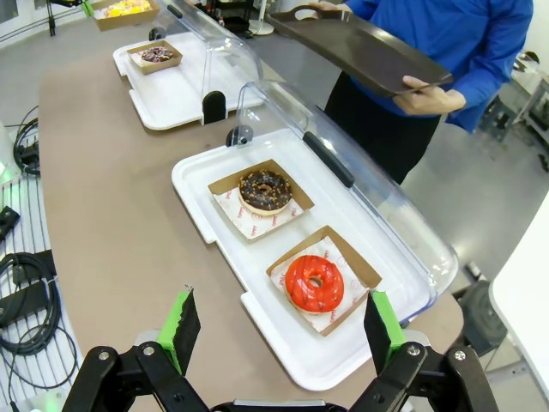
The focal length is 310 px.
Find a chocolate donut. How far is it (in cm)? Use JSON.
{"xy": [266, 192], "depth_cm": 53.6}
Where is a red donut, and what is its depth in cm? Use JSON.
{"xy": [315, 287], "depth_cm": 43.9}
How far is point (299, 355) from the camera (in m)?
0.406
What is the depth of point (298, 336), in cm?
42.3
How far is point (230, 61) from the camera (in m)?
0.613
